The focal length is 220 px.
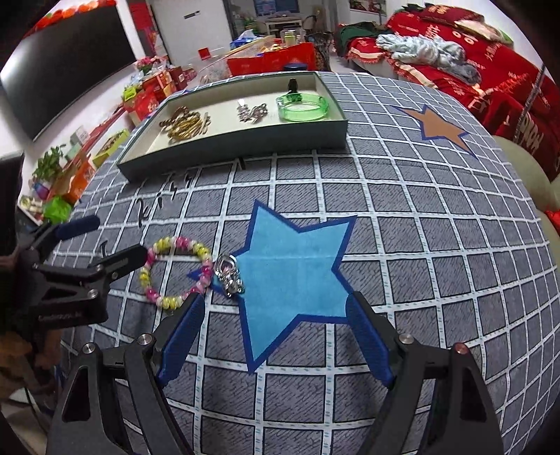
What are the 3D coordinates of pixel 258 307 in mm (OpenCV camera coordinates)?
(-10, 46, 141)

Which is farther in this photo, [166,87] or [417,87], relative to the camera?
[166,87]

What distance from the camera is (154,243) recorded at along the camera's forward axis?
17.2 centimetres

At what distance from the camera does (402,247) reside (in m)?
0.148

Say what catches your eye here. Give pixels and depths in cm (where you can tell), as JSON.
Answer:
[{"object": "shallow dark-green tray", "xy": [245, 149], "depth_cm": 21.6}, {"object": "green bangle", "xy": [303, 107]}, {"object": "silver clip", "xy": [229, 277], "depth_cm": 14.9}, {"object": "blue star", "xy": [294, 277], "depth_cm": 14.9}]

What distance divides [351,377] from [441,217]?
0.157 metres

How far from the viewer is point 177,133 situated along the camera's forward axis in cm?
26.4

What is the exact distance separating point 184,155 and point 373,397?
0.281 metres

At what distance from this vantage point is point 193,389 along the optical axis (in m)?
0.114

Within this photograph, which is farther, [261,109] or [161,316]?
[261,109]

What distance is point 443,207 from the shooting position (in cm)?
16.0

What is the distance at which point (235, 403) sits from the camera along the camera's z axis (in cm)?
10.7

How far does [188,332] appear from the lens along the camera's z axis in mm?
91

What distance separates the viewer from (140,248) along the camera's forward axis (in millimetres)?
143

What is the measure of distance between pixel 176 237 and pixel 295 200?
0.363 ft

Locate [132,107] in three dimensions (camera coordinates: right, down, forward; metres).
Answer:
(-1.396, -1.291, 1.476)

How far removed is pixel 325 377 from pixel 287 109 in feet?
0.931

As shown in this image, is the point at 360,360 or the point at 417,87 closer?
the point at 360,360
